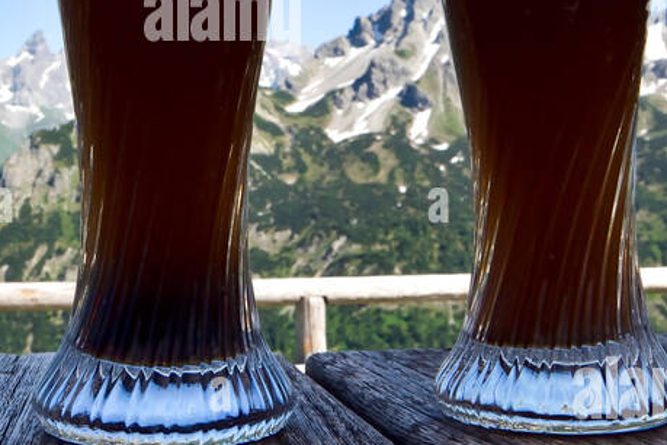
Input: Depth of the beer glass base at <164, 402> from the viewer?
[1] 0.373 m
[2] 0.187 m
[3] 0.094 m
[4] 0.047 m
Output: [1] 0.373 m
